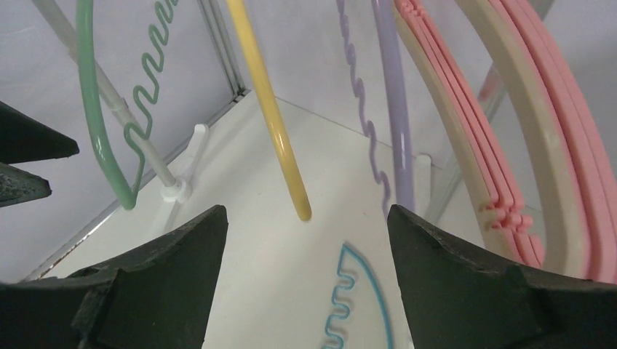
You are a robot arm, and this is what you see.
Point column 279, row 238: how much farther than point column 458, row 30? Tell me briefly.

The gap is 15.2 cm.

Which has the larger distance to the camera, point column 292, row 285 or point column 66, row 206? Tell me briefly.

That would be point column 66, row 206.

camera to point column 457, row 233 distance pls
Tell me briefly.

That's 57.2 cm.

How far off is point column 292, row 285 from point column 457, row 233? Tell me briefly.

Around 31.2 cm, point to point.

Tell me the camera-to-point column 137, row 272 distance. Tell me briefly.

It's roughly 7.2 cm from the lens.

